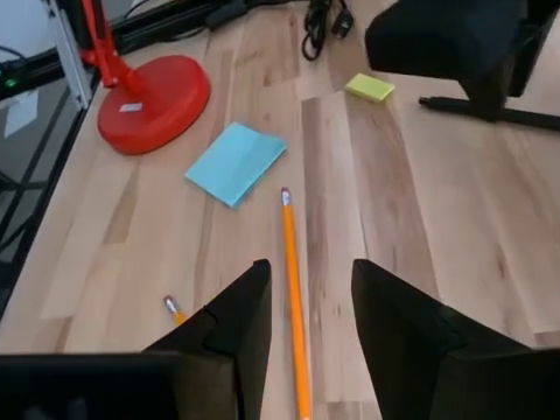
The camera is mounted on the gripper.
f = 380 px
Work out how far point (489, 314) is from the camera's viewpoint. I need it in cm. A rough figure will do. Tell me briefly. Somewhere near 23 centimeters.
Between the orange pencil at (295, 306) and point (70, 257), which is nearer the lens? Tell me briefly. Write absent for anything that's not in the picture. The orange pencil at (295, 306) is closer.
Compute the norm of the vector from point (373, 396) to point (445, 36). I need it in cm. A rough figure will do. Tell me briefly. Around 20 centimeters.
